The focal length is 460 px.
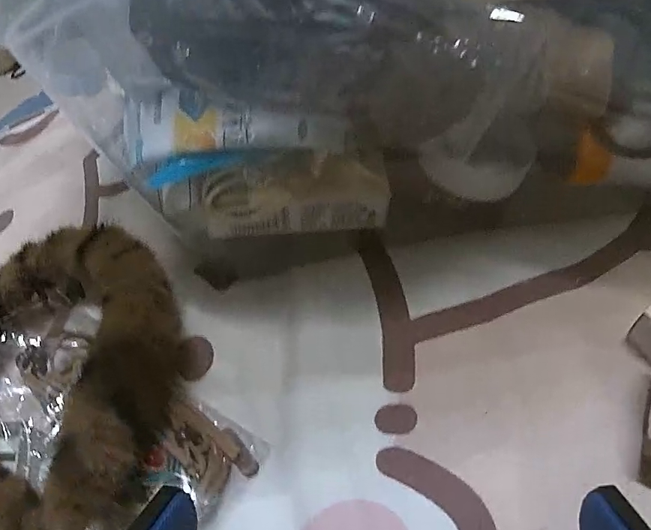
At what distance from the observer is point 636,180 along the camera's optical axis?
0.17 m

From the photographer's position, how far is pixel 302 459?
15.1 centimetres

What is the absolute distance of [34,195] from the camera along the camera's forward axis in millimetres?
288

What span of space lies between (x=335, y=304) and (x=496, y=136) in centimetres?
9.2

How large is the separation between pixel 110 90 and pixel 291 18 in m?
0.07

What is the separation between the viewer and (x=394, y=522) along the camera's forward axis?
13.0 cm

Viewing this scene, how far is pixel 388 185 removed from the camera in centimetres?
17.8

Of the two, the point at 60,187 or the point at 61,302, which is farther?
the point at 60,187

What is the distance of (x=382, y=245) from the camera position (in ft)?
0.67

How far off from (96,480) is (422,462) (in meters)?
0.11

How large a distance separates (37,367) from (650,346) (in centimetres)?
25.5

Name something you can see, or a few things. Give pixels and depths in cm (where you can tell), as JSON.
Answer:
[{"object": "cartoon-print bedsheet", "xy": [329, 371], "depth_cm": 17.1}, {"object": "furry brown headband", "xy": [119, 326], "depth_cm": 15.5}, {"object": "clear storage bin", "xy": [389, 34]}]

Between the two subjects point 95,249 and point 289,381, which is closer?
point 289,381

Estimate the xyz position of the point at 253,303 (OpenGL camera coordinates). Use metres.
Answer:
(-0.032, -0.016, -0.201)

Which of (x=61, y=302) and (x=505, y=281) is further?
(x=61, y=302)

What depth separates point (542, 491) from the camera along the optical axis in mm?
124

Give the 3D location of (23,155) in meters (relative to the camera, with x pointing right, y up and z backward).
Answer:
(-0.241, 0.099, -0.306)

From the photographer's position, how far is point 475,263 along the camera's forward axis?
0.19 m
